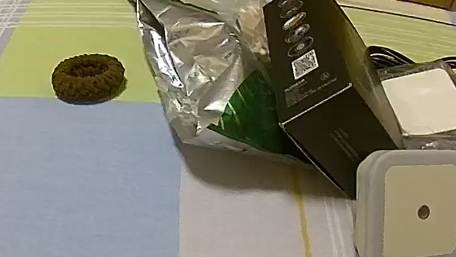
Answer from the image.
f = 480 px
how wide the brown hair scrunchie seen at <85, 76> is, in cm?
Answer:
5.0
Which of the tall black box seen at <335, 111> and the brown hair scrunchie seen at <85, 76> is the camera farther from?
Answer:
brown hair scrunchie
